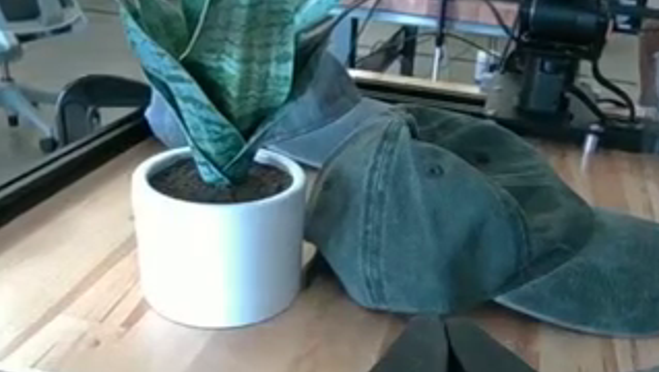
**Are the camera and the surface at column 606, row 337 more than 70 cm apart? Reply YES or NO.**
NO

**Camera-to-surface at column 385, row 207 range, in centimeters?**
37.5

**What distance separates the surface at column 635, row 228 from the camera, in centimeters?**
40.8

